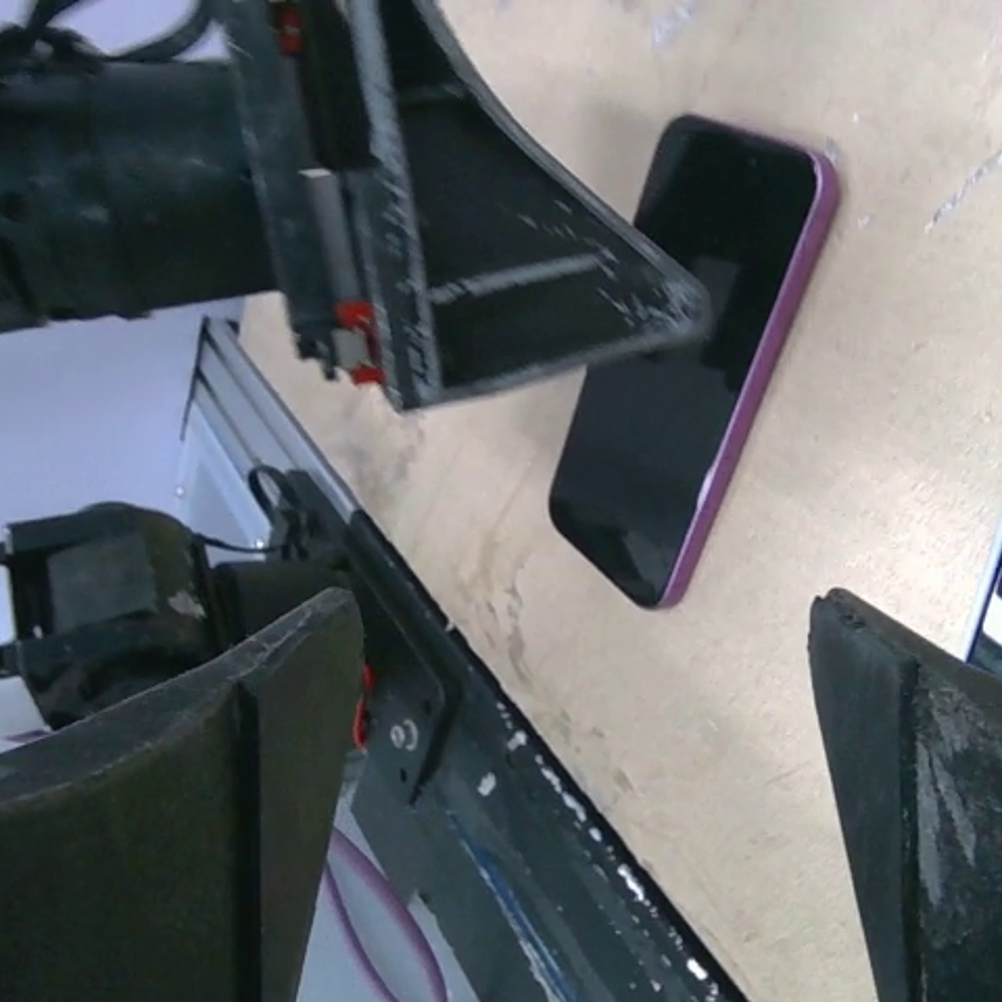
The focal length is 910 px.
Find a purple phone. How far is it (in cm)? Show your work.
Location: (735, 213)
Edge pixels: (612, 579), (760, 136)
Apparent size = sqrt((760 - 612)**2 + (579 - 136)**2) = 467 px
Real size ~ 14.5 cm
Distance = focal length * real size / apparent size = 910 * 14.5 / 467 = 28.3 cm
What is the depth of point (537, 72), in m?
0.348
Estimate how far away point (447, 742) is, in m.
0.395
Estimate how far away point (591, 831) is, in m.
0.324
